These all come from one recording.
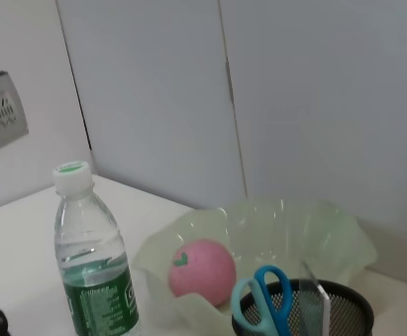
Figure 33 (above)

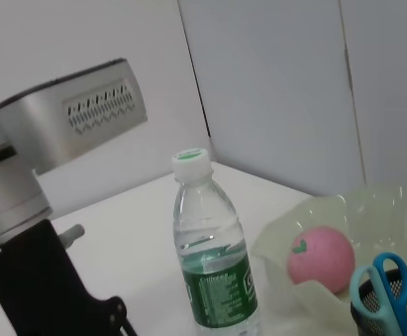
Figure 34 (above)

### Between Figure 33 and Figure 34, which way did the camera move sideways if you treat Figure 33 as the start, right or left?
left

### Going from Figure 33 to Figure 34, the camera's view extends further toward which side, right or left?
left

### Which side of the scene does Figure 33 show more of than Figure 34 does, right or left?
right

